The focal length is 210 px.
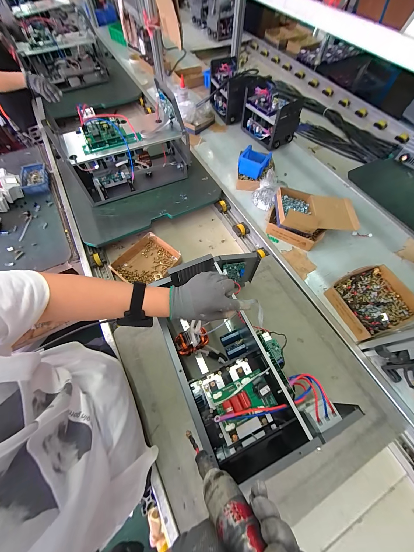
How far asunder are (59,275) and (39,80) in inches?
50.16

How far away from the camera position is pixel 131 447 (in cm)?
38.9

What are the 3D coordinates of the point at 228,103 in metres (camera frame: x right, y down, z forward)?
(0.114, -0.898, 1.119)

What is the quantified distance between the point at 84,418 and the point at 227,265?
429 mm

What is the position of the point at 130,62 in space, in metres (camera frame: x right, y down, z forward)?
(-0.541, -1.516, 1.521)

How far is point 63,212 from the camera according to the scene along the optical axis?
35.11 inches

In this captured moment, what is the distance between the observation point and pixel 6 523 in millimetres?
166

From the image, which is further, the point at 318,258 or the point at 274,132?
the point at 274,132

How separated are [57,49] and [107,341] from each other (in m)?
1.603

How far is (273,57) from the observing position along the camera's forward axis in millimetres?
1744

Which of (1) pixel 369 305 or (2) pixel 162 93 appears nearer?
(1) pixel 369 305

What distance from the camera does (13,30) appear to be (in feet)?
3.869

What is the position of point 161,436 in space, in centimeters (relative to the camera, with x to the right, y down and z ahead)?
(-11.5, 40.3, 53.9)

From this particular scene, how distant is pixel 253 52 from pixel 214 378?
8.607 ft

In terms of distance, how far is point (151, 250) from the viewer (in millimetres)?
893

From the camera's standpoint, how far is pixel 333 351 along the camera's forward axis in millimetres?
636

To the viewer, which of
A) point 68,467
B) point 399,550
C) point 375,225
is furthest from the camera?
point 375,225

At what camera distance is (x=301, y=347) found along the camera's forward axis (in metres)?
0.648

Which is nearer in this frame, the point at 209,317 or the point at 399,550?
the point at 209,317

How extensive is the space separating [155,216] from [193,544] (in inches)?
33.59

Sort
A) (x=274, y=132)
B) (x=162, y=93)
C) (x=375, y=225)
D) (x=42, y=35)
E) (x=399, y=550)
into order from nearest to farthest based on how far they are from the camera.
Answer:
(x=399, y=550) → (x=162, y=93) → (x=375, y=225) → (x=274, y=132) → (x=42, y=35)

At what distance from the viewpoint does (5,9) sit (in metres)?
1.417

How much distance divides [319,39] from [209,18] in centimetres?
93.4
